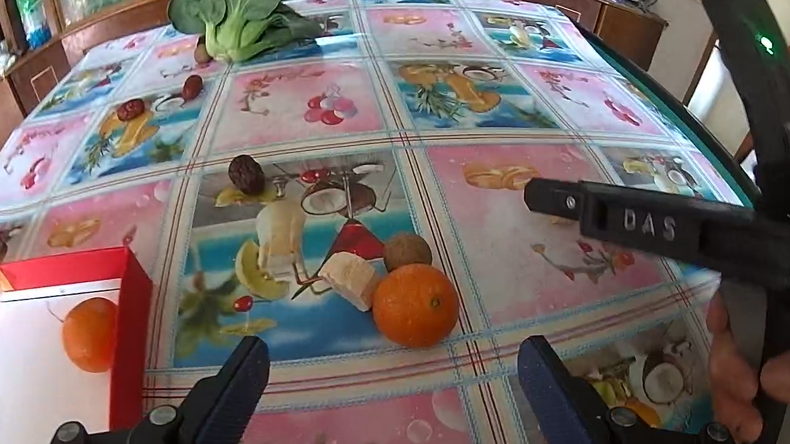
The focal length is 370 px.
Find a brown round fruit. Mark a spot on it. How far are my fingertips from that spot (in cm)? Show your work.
Where the fingertips would meet: at (391, 340), depth ≈ 13.1 cm
Brown round fruit: at (406, 251), depth ≈ 15.7 cm
Forward = object depth - fingertip depth = 15.7 - 13.1 = 2.6 cm
Right of the fingertips ≈ 0.7 cm
Down from the fingertips ≈ -3.2 cm
Distance = √(forward² + right² + down²) = √(2.6² + 0.7² + (-3.2)²) = 4.2 cm
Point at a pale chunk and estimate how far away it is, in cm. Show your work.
Pixel: (350, 280)
Opposite edges: (341, 296), (361, 256)
Size in pixels = √((361 - 341)² + (296 - 256)²) = 45 px
Real size ≈ 1.8 cm
Depth = focal length × real size / size in pixels = 370 × 1.8 / 45 = 14.8 cm
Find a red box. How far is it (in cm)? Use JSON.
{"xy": [136, 281], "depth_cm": 14.1}
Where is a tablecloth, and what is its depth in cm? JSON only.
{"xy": [516, 90], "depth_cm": 30.2}
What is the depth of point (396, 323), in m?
0.134
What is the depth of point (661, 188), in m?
0.234
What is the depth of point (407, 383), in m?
0.141
